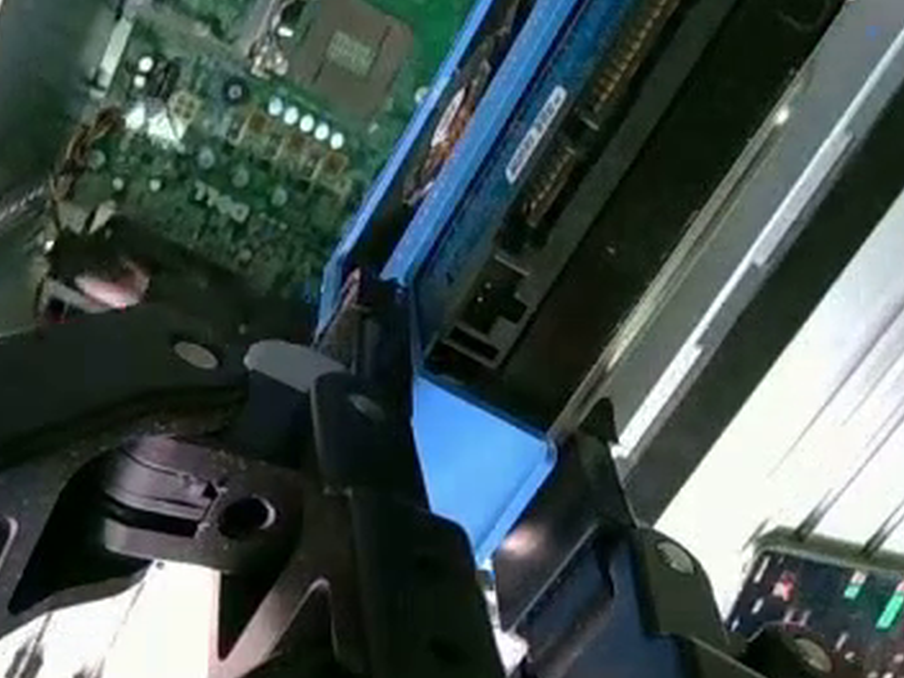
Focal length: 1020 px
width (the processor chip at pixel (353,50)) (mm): 43
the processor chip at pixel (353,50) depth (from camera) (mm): 428
